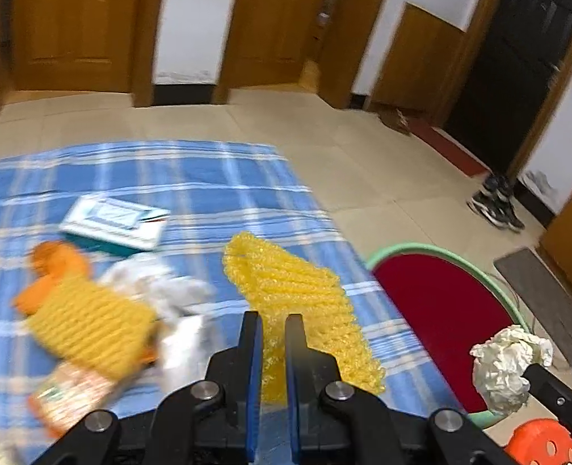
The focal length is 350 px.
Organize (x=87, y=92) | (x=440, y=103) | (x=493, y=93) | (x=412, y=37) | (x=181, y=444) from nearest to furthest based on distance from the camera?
(x=181, y=444)
(x=87, y=92)
(x=412, y=37)
(x=493, y=93)
(x=440, y=103)

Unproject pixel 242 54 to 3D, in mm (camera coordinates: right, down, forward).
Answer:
(-273, -1129, 1996)

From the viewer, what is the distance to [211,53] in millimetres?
1651

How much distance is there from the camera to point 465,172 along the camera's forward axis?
2158 millimetres

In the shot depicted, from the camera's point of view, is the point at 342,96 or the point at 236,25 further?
the point at 342,96

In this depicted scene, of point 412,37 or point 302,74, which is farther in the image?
point 302,74

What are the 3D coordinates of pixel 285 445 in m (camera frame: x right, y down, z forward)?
(0.001, 0.140, 0.199)

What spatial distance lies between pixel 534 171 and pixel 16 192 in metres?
2.712

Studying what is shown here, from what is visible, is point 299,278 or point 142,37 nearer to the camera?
point 299,278

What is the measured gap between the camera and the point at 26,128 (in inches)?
51.14

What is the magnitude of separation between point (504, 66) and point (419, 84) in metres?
0.759

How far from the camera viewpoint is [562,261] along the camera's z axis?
1.463 m

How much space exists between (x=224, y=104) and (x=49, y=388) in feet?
6.401

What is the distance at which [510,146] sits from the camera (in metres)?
2.220

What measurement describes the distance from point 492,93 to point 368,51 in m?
1.117

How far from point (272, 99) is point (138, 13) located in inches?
39.99

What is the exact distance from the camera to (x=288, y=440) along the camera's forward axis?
7.95 inches

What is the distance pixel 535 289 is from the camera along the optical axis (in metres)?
1.362

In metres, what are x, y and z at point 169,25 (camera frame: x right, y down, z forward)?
(-0.567, -1.017, 1.429)

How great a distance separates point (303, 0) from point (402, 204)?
61.98 inches

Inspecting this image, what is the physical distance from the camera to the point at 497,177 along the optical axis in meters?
2.097

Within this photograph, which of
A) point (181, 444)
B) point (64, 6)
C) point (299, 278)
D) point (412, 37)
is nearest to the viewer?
point (181, 444)

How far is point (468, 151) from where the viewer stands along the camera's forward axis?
2.544 metres
